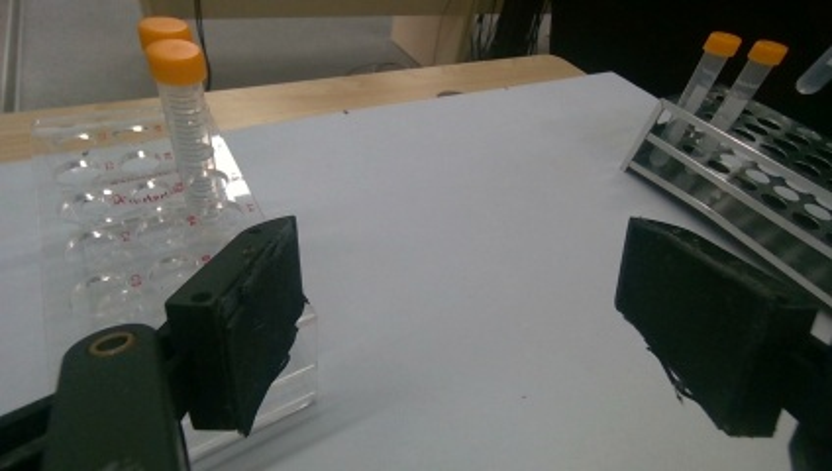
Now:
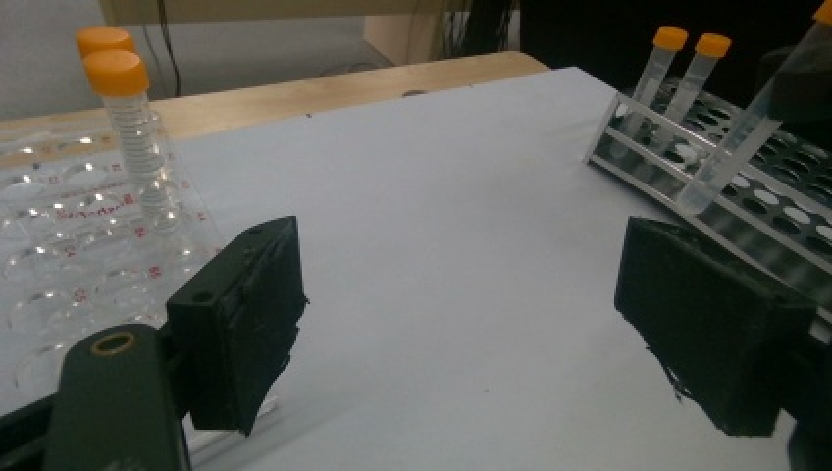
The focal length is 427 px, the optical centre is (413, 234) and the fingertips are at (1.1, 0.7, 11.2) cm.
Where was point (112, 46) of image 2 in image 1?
[173, 35]
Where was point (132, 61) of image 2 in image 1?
[191, 51]
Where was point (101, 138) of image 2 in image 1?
[153, 126]
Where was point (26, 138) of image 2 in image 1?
[81, 124]
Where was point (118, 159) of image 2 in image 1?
[169, 148]
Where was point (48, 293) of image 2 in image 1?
[104, 276]
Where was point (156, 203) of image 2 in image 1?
[202, 192]
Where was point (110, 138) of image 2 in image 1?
[162, 127]
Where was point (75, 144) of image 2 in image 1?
[128, 131]
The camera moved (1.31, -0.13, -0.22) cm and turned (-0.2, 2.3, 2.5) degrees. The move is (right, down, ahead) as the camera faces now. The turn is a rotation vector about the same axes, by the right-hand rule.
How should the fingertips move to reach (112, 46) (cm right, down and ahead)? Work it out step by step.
Same point in image 1: (173, 35)
Lens distortion: small
Without the rotation = (173, 35) rotated by (0.2, -2.3, -2.5) degrees = (141, 40)
Parallax in x = 141 − 112 = 29 px
Pixels from centre = 141 − 413 = -272 px
Depth = (focal length × move right − pixels from centre × move ahead) ÷ parallax = (427 × 1.31 − (-272) × (-0.22)) ÷ 29 = (559.37 − 59.84) ÷ 29 = 499.53 ÷ 29 = 17.2 cm
Right of the camera ≈ -12.3 cm
Down from the camera ≈ -7.7 cm
From the fingertips = (right, down, depth) − fingertips = (-12.3, -7.7, 17.2) − (1.1, 0.7, 11.2) = (-13.4, -8.4, 6.0) cm
If I closed now, would that point be between the fingertips? no
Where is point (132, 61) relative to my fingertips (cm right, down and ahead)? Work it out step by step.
Same point in image 1: (191, 51)
Lens distortion: small
Without the rotation = (191, 51) rotated by (0.2, -2.3, -2.5) degrees = (160, 56)
Parallax in x = 160 − 132 = 28 px
Pixels from centre = 160 − 413 = -253 px
Depth = (focal length × move right − pixels from centre × move ahead) ÷ parallax = (427 × 1.31 − (-253) × (-0.22)) ÷ 28 = (559.37 − 55.66) ÷ 28 = 503.71 ÷ 28 = 18.0 cm
Right of the camera ≈ -12.0 cm
Down from the camera ≈ -7.4 cm
From the fingertips = (right, down, depth) − fingertips = (-12.0, -7.4, 18.0) − (1.1, 0.7, 11.2) = (-13.1, -8.1, 6.8) cm
If I closed now, would that point be between the fingertips? no
